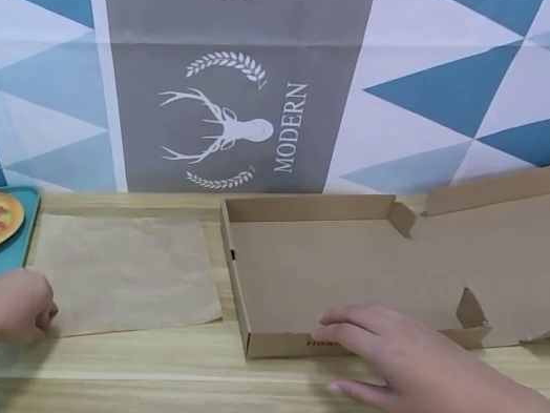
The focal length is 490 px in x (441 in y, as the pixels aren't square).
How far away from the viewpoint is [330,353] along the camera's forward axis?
50.8 centimetres

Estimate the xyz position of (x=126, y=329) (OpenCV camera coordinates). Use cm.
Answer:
(-16.1, 14.8, 50.8)

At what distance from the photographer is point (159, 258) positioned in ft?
1.972

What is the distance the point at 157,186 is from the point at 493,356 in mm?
489

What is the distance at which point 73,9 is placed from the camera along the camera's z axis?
53.7 centimetres

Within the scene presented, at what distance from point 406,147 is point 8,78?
0.545 m

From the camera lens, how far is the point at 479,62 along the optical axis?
2.108 feet

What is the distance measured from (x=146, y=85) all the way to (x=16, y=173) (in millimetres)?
258

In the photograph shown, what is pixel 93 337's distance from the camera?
1.614 ft

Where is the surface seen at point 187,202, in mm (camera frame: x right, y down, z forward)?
(-131, -6, 715)

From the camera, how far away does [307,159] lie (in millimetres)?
718

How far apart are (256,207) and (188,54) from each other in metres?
0.232

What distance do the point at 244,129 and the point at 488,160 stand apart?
1.145ft

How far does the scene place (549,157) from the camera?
75.6cm

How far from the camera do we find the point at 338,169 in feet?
2.420

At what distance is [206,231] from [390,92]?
30.7cm

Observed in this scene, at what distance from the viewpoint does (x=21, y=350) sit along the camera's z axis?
46.2cm

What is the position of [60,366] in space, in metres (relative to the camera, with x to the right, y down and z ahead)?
(-0.214, 0.178, 0.455)
